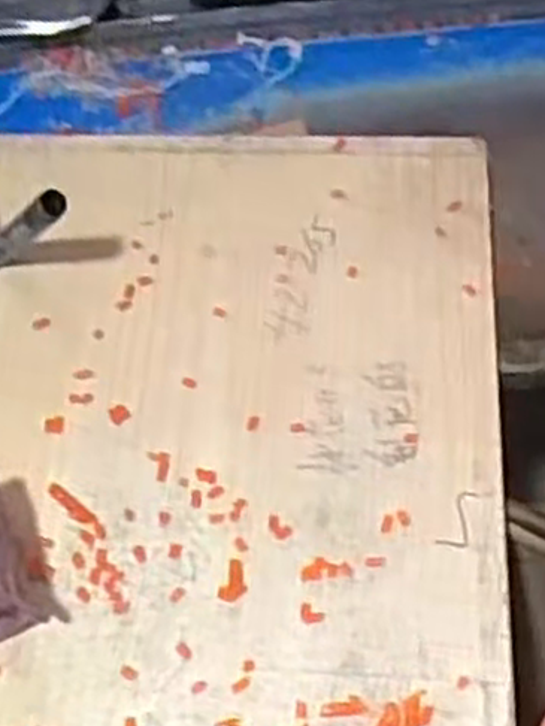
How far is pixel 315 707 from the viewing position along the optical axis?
462 mm

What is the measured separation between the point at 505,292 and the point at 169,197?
0.20 metres

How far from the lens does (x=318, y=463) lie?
0.52 m

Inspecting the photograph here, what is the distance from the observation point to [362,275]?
0.58m

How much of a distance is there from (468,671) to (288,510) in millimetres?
112

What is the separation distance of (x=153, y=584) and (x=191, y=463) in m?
0.07

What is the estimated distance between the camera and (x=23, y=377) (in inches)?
21.77

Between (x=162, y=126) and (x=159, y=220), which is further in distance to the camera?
(x=162, y=126)

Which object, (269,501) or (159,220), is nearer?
(269,501)

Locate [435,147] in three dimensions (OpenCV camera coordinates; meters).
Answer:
(0.093, -0.123, 0.628)

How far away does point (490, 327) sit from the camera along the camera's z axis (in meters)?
0.57

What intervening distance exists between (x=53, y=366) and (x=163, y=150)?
0.511 ft

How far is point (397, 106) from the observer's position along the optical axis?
64.9 cm

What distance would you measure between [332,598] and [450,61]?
0.37 metres

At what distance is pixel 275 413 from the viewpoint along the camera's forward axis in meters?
0.54

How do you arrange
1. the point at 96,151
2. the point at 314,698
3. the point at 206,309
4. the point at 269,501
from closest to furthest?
the point at 314,698 → the point at 269,501 → the point at 206,309 → the point at 96,151

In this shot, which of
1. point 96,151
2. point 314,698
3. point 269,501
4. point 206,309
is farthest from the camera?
point 96,151

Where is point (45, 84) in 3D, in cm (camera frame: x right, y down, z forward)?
(-14.7, -17.8, 69.9)

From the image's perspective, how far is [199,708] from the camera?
0.46 m

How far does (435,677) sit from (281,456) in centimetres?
13.0

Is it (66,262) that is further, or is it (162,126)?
(162,126)

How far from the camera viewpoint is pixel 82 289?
58.3 centimetres

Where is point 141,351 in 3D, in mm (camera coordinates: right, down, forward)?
(-69, -5, 559)
